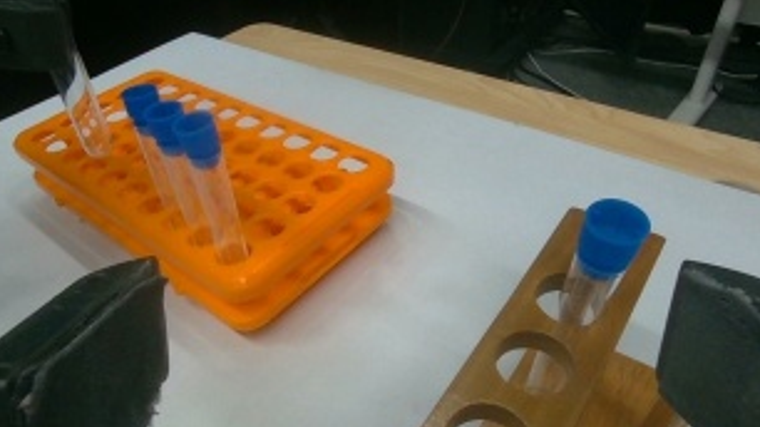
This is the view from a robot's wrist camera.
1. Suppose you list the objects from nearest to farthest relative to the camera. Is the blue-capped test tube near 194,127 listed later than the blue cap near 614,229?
Yes.
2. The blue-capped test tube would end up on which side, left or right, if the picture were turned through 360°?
Left.
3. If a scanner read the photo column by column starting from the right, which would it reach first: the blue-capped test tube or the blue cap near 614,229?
The blue cap.
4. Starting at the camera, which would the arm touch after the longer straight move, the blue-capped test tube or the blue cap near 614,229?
The blue-capped test tube.
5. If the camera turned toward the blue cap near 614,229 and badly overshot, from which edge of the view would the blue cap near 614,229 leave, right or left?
Left.
